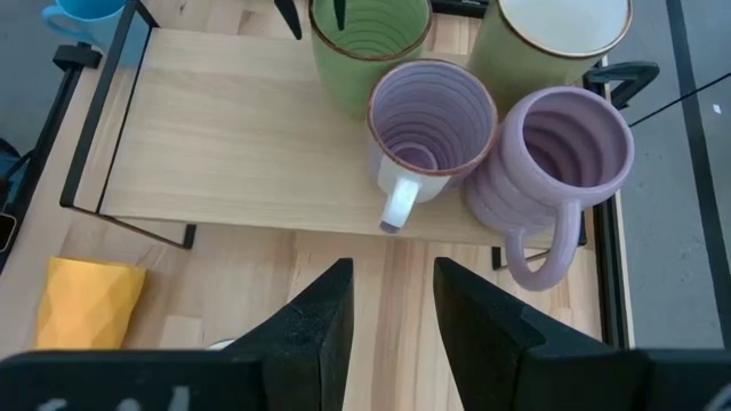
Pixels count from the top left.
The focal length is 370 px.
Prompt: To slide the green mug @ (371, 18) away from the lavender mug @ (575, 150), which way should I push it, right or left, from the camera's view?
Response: left

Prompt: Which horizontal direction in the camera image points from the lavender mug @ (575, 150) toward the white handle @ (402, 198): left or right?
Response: left

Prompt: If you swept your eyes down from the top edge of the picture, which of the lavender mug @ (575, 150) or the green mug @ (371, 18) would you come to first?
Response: the green mug

